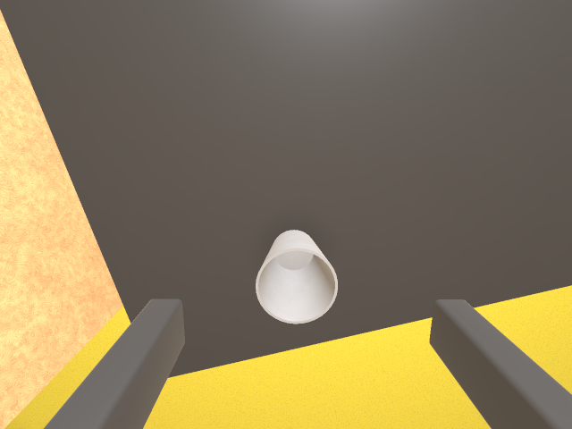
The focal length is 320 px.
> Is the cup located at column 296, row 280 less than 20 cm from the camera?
no
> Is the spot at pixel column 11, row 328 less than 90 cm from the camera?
yes
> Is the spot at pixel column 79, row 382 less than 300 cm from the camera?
yes
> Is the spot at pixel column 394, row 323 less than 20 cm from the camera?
no
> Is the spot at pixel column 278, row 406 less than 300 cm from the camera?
yes
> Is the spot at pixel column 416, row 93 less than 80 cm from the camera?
yes
